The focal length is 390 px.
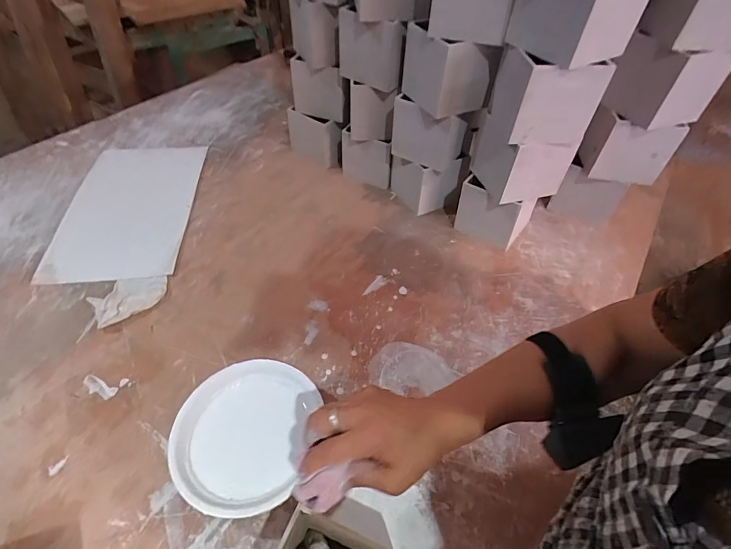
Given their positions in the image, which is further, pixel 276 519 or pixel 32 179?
pixel 32 179

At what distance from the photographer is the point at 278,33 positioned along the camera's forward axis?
7.395 feet

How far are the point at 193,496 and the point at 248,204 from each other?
0.53 meters

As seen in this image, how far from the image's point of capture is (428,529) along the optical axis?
43.7cm

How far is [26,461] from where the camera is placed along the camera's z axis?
0.48 metres

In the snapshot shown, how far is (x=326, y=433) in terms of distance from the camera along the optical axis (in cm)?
32.9

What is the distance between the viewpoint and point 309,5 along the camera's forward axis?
70.9cm

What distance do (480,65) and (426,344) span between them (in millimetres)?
424

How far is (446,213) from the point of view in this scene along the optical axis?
811mm

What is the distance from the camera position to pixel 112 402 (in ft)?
1.73

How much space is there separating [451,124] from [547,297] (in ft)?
1.08

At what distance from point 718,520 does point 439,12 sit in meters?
0.61

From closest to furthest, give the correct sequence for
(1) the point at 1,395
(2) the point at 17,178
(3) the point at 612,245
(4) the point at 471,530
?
(4) the point at 471,530
(1) the point at 1,395
(3) the point at 612,245
(2) the point at 17,178

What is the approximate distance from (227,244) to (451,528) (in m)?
0.56

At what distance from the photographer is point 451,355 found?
1.902 ft

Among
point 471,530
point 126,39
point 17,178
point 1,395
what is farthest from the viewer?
point 126,39

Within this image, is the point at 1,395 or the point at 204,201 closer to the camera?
the point at 1,395

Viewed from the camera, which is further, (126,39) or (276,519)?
(126,39)

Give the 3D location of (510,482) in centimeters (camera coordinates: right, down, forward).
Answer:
(17.3, 24.8, 47.0)

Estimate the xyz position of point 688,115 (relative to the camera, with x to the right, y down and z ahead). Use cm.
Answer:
(49.4, -24.4, 60.2)

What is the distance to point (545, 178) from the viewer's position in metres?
0.63

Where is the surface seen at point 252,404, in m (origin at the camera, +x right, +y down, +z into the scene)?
(-0.140, 0.161, 0.487)

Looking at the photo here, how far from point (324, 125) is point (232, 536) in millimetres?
727
